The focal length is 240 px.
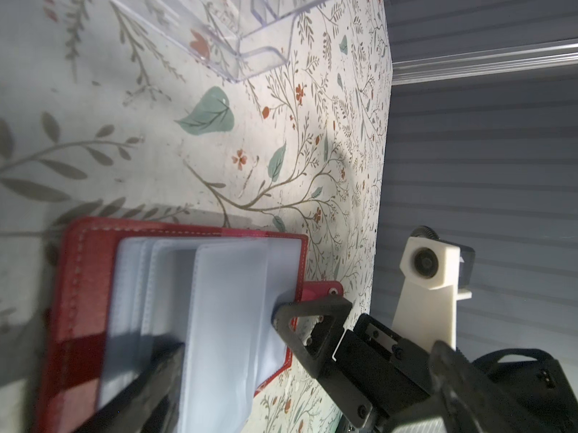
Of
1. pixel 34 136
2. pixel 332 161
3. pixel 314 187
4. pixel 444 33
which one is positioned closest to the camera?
pixel 34 136

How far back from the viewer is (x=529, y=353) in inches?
7.18

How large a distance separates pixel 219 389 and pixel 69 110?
0.399 ft

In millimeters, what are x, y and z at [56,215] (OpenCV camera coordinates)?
(-65, 0, 74)

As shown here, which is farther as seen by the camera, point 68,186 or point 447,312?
point 447,312

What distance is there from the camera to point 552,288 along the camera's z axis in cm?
47.9

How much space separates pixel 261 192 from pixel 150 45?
0.280 ft

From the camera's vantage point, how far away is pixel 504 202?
1.732 feet

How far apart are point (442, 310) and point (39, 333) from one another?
205 millimetres

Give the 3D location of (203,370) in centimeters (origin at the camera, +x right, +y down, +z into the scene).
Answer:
(-3.7, 6.4, 11.2)

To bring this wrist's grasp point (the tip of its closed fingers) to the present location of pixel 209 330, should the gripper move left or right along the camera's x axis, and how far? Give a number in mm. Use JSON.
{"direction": "left", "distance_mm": 42}

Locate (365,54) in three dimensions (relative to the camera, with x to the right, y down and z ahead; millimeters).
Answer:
(115, -225, 354)

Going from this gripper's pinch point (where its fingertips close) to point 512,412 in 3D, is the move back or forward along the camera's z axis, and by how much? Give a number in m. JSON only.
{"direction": "back", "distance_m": 0.037}

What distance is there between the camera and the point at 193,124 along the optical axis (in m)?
0.110

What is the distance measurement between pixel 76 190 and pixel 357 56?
349 millimetres

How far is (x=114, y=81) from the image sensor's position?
8.3 centimetres

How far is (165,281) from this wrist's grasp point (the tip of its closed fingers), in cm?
6.0

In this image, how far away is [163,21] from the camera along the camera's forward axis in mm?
94

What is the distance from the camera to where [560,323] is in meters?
0.471

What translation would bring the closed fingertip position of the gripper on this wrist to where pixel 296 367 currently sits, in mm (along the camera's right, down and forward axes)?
(1, 82, 135)

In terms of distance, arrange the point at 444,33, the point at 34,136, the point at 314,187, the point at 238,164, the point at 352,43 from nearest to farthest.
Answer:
the point at 34,136 < the point at 238,164 < the point at 314,187 < the point at 352,43 < the point at 444,33

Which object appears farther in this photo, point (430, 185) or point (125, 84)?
point (430, 185)

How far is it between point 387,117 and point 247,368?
607 millimetres

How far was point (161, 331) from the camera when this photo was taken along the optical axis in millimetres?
95

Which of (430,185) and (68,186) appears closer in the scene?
(68,186)

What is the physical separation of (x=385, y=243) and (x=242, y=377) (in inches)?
22.98

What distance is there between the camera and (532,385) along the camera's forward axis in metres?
0.161
